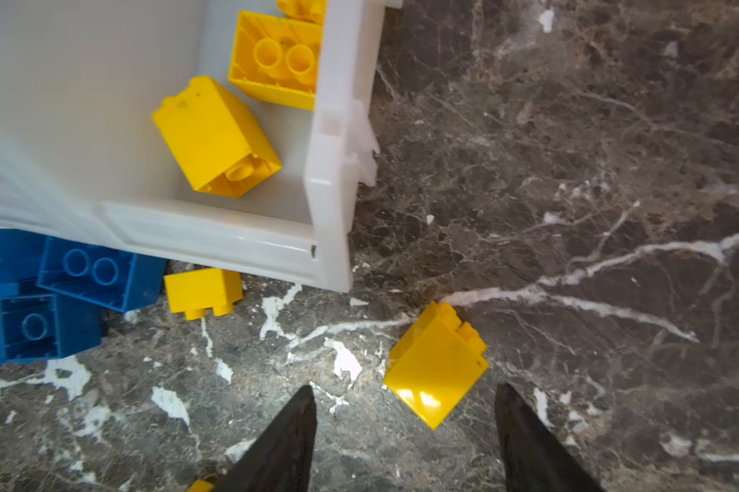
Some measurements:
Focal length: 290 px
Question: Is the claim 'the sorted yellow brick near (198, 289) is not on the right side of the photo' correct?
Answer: yes

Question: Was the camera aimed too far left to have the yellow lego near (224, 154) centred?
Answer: no

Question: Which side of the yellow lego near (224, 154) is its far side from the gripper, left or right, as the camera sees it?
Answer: left

